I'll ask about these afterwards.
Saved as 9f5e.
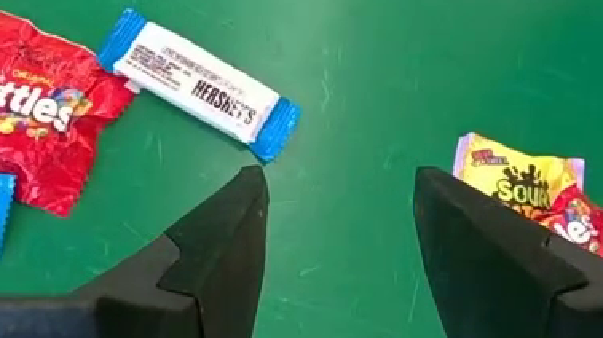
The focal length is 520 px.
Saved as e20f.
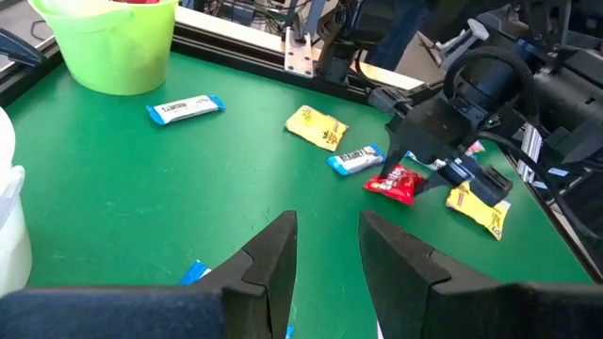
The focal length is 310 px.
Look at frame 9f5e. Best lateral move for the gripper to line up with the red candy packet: left.
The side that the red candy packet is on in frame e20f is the right.
